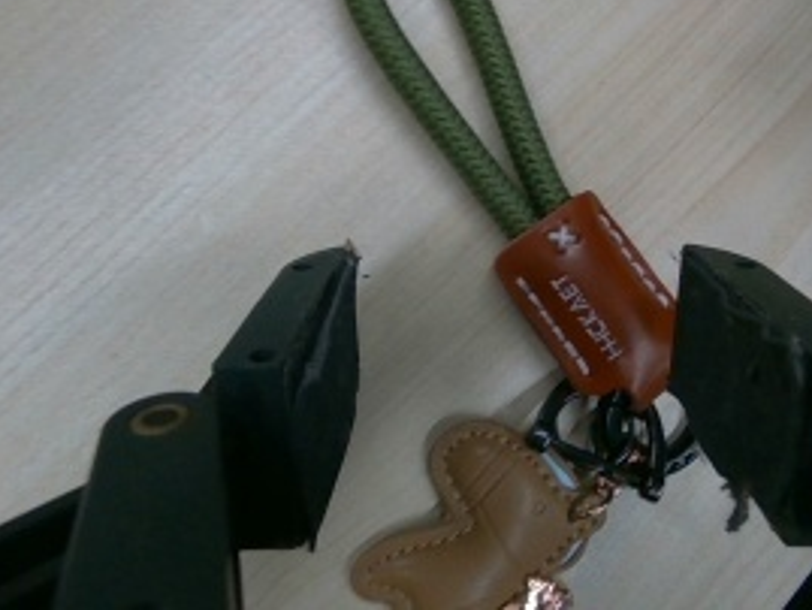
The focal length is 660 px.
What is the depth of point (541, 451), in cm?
12.2
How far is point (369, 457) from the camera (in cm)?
11.9
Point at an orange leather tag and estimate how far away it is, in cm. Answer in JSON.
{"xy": [590, 297], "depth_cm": 11.6}
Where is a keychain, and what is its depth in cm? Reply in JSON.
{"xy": [529, 487], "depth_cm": 12.1}
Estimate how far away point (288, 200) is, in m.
0.119
